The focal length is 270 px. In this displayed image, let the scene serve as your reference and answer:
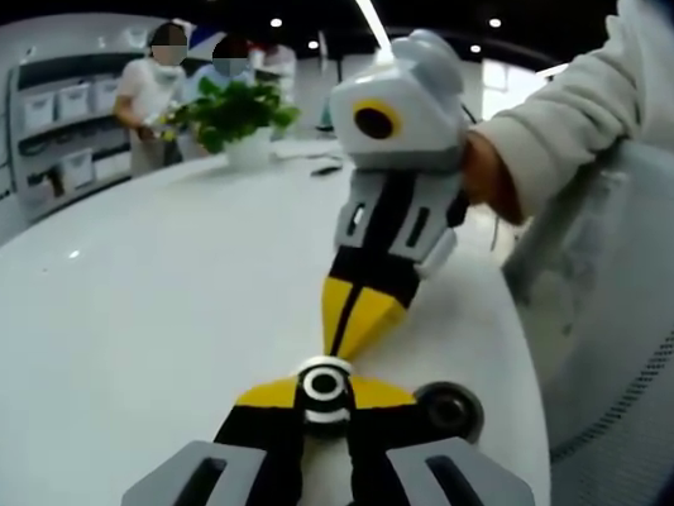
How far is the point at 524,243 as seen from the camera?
24.2cm

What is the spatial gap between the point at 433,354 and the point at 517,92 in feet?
17.844

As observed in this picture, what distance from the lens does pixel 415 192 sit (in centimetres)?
15.6

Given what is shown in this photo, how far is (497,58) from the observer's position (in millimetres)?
3232

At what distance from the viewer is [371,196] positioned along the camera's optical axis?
173mm

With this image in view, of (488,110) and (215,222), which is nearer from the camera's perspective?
(215,222)

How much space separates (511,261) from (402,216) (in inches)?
6.99

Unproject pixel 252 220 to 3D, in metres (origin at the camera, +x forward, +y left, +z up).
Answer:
(0.367, 0.119, 0.046)

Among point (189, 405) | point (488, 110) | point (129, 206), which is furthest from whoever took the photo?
point (488, 110)

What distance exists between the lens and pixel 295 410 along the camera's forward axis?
0.084 metres

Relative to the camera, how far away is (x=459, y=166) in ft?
0.482

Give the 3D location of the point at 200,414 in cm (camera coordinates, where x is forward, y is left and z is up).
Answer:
(11.4, 7.3, -8.8)

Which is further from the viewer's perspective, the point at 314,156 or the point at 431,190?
the point at 314,156

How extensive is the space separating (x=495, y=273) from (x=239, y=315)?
0.806 feet

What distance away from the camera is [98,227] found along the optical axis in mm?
379

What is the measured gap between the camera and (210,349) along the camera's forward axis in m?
0.158

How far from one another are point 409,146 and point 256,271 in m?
0.178

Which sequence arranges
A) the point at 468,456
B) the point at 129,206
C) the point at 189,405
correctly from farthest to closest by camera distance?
1. the point at 129,206
2. the point at 189,405
3. the point at 468,456

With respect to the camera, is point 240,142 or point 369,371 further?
point 240,142

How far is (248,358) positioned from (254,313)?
0.150 ft

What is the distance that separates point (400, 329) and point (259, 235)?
21.2 cm

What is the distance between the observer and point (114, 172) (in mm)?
1667

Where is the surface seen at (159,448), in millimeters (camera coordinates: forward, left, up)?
(88, 89, -102)
